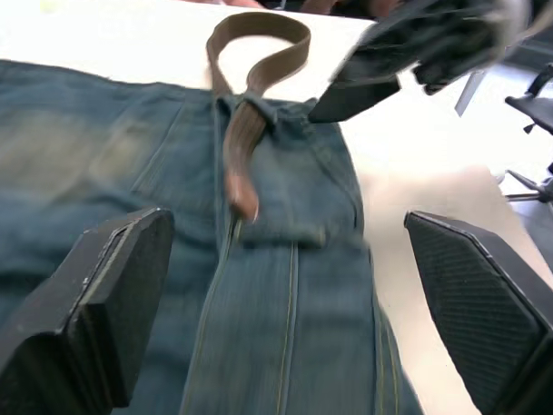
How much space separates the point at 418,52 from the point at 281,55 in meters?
0.24

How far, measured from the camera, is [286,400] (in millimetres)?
153

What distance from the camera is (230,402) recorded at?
148 millimetres

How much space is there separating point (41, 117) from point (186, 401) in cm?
26.2

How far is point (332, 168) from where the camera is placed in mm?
276

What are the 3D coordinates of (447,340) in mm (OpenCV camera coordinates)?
(40, 31, 85)

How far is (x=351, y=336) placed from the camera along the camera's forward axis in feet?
0.58

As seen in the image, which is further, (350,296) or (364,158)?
(364,158)

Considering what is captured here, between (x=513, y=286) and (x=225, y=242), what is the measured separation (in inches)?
6.39

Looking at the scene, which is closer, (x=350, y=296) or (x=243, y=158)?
(x=350, y=296)

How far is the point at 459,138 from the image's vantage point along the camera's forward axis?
365 millimetres

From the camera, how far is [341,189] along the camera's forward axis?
260mm

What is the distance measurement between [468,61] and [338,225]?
0.391 feet

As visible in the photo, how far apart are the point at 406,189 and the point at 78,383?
288mm

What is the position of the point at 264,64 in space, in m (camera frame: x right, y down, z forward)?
(-0.013, -0.156, 0.388)

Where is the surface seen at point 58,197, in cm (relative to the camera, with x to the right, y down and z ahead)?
(-14.2, -0.7, 22.9)

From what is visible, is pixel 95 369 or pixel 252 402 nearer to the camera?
pixel 95 369

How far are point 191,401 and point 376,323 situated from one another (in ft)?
0.32

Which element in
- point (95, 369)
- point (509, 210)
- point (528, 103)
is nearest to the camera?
point (95, 369)

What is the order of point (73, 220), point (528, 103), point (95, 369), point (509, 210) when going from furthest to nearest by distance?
point (528, 103) > point (509, 210) > point (73, 220) > point (95, 369)

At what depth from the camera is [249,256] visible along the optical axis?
7.93 inches

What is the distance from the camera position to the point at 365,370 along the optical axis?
0.551ft

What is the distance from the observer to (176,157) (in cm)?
27.3
